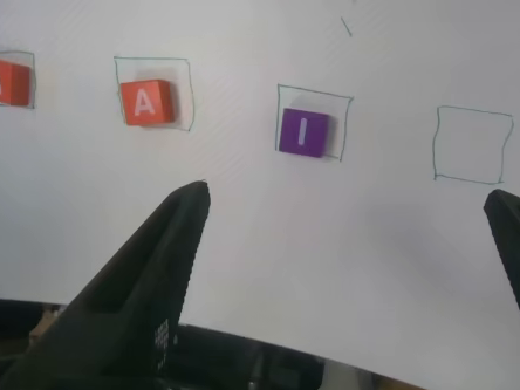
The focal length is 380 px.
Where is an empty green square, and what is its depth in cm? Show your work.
Pixel: (473, 145)
Edge pixels: (432, 140), (504, 150)
Size in pixels = sqrt((504 - 432)^2 + (150 - 140)^2) = 73 px
Real size ≈ 4.9 cm
Depth = focal length * real size / size in pixels = 380 * 4.9 / 73 = 25.5 cm
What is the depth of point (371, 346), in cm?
30.4
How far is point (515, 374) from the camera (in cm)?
29.4
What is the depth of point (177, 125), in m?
0.281
